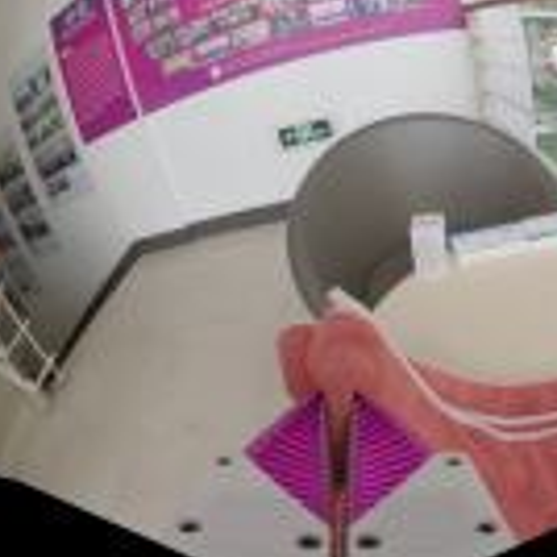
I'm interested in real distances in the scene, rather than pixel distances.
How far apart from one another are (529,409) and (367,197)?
2.848 ft

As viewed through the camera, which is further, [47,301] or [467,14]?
[47,301]

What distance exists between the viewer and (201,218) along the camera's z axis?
273.9 centimetres

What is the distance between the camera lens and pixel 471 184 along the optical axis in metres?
0.960

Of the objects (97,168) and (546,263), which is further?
(97,168)

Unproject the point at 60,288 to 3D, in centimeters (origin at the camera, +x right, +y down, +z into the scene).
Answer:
(-252.5, 15.6, 359.8)

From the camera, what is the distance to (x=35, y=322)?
416.0 centimetres

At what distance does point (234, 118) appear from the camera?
7.350ft

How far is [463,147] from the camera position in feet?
3.120

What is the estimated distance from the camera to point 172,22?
6.154ft

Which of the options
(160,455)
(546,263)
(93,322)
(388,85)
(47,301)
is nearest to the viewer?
(546,263)

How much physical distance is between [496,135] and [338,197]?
0.533m

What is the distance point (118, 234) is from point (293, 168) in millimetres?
1664

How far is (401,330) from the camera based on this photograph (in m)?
0.391

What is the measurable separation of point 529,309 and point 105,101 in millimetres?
2853

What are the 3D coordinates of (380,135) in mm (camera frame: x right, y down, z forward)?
(299, -436, 1013)

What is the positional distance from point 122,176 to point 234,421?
2149 mm

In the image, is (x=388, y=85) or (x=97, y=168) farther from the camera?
(x=97, y=168)

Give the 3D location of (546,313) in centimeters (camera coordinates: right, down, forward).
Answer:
(28.9, 4.4, 31.8)

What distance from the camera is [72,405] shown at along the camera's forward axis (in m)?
1.715

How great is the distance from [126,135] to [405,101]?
1.983 meters

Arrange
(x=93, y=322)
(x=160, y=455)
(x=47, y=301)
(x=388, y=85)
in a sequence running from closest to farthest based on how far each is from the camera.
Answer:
(x=160, y=455)
(x=388, y=85)
(x=93, y=322)
(x=47, y=301)

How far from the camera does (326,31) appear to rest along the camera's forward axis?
1782 millimetres
